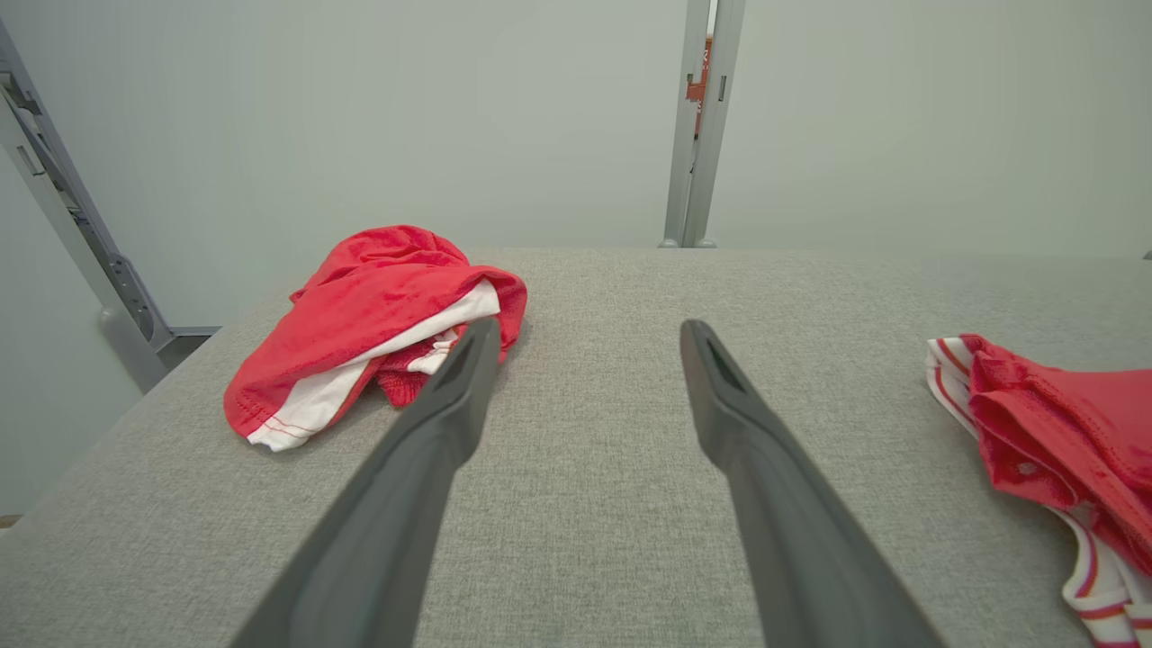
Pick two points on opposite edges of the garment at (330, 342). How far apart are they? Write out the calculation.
Physical span ≈ 16.9 cm
Opposite edges: (226, 390), (494, 268)
Apparent span = sqrt((494 - 226)^2 + (390 - 268)^2) = 294 px
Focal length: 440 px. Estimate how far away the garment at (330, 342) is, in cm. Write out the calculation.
Depth = focal length * physical span / apparent span = 440 * 16.9 / 294 = 25.3 cm
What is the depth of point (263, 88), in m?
0.625
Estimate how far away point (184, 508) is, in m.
0.208
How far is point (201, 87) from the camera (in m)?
0.619
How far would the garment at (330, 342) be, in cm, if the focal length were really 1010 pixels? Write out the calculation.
Depth = focal length * physical span / apparent span = 1010 * 16.9 / 294 = 58.1 cm
